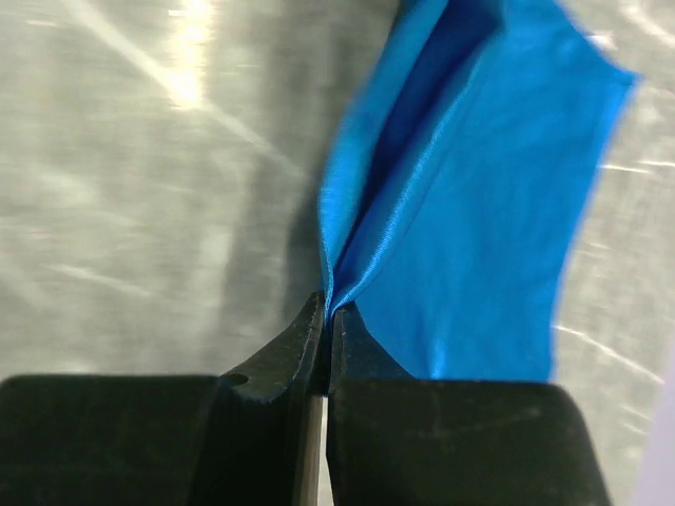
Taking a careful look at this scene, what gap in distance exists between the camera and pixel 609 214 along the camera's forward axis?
1.125ft

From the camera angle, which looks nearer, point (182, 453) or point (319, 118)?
point (182, 453)

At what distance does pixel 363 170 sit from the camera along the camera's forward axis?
18.4 cm

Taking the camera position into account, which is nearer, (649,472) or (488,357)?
(488,357)

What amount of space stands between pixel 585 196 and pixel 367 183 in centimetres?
21.6

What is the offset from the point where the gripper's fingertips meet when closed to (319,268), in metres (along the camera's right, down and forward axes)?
(-0.007, -0.010, 0.051)

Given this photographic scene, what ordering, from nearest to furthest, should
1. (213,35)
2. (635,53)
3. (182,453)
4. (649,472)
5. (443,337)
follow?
(182,453), (213,35), (443,337), (635,53), (649,472)

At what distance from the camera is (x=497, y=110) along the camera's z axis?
0.24 m

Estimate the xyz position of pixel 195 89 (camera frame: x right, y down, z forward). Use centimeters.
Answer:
(-5.7, -6.1, 15.7)

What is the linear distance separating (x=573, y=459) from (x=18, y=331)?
0.17m

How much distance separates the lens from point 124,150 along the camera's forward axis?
14.8 cm

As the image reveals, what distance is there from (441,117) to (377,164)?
39 mm

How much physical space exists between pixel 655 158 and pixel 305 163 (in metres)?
0.35

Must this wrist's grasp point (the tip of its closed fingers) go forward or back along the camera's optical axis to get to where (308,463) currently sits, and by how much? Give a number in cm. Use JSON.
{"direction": "back", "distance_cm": 7.6}

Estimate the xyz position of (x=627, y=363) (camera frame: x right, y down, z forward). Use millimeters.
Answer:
(287, 115, 418)

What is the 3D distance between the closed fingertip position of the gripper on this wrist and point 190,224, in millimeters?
65

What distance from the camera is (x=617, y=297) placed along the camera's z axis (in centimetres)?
38.0

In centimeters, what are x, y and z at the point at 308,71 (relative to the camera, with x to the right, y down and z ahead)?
(-1.6, -7.8, 17.9)

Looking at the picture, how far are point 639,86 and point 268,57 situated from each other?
1.046ft

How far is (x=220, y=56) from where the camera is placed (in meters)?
0.16

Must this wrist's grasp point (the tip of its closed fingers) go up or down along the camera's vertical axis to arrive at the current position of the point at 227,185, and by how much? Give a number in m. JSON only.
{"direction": "up", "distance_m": 0.045}

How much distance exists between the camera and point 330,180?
0.18 meters

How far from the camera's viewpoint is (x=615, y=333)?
1.285 ft

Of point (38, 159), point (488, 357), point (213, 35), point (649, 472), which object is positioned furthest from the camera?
point (649, 472)

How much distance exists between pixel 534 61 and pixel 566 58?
3.5 cm

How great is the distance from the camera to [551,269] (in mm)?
305

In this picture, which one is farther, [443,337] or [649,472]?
[649,472]
